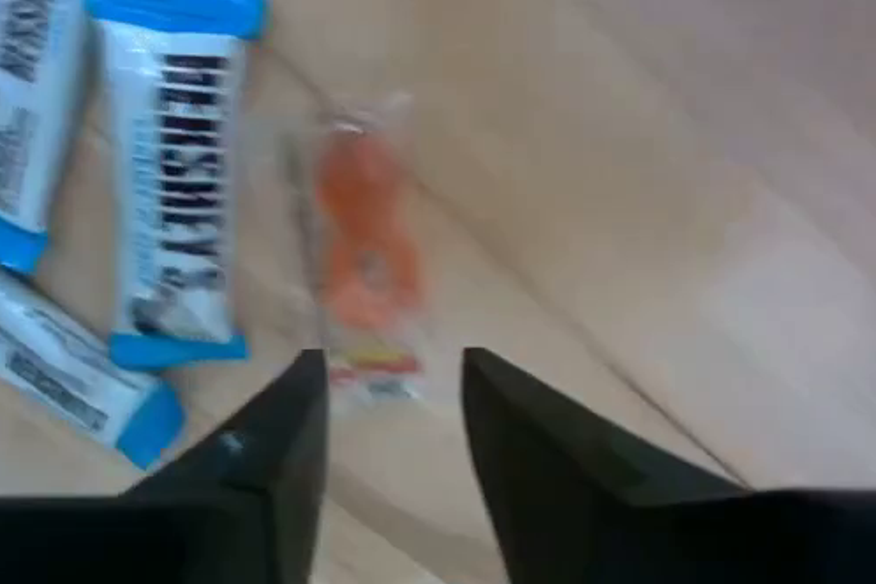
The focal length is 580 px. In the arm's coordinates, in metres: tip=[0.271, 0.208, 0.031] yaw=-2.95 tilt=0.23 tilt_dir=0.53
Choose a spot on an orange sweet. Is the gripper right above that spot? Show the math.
Orange sweet: pixel (367, 249)
Spot straight below the gripper: (428, 302)
Gap right in the picture ≈ -0.015 m
Gap up in the picture ≈ 0.013 m
Picture right, in the arm's axes = (cos(yaw), sin(yaw)) = (cos(-2.95), sin(-2.95)) = (-0.982, -0.190)
Picture up, in the arm's axes = (-sin(yaw), cos(yaw)) = (0.190, -0.982)
Move = gap right × picture right + gap up × picture up = -0.015 × (-0.982, -0.190) + 0.013 × (0.190, -0.982) = (0.017, -0.010) m
Target = tip + move = (0.271, 0.208) + (0.017, -0.010) = (0.288, 0.198) m
Distance to move = √(0.017² + (-0.010)²) = 0.01972 m
Lined up (within 0.02 m)? 0.01972 < 0.02, so yes
